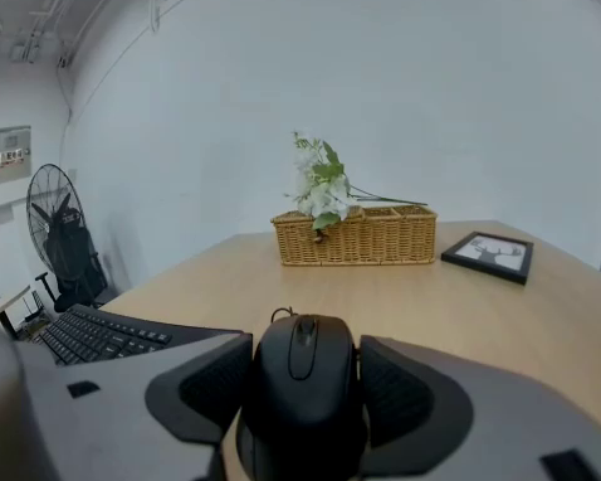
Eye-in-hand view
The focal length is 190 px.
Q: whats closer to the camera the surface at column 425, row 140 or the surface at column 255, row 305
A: surface at column 255, row 305
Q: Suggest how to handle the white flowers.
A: Gently, by the stem
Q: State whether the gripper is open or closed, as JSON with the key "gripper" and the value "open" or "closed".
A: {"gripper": "closed"}
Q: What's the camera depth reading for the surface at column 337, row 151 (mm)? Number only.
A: 578
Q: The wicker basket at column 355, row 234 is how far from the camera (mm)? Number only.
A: 323
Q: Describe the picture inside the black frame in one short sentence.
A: It shows a deer's head with antlers on a pale background.
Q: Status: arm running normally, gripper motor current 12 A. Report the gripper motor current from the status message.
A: 12 A
